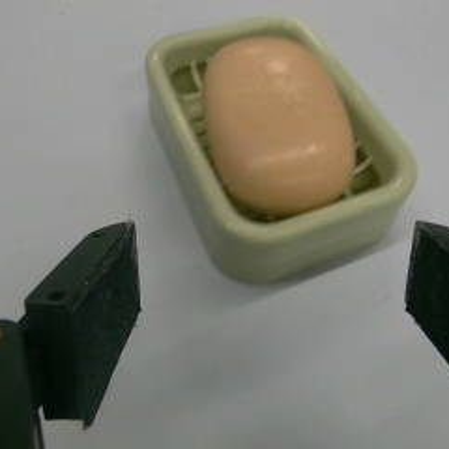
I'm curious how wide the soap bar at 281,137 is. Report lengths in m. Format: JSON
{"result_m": 0.054}
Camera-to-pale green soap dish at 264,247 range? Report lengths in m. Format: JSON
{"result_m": 0.142}
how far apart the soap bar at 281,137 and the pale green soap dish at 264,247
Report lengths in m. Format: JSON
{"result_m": 0.041}
